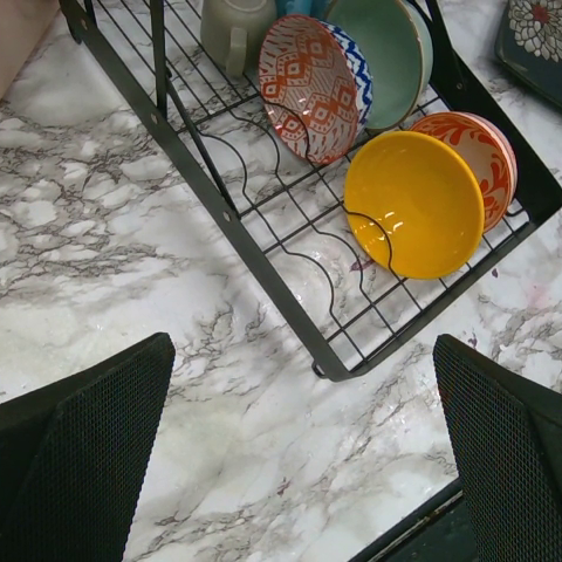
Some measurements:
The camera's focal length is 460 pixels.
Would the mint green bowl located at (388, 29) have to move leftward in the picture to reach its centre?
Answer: yes
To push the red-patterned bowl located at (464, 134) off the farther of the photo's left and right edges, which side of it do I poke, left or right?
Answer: right
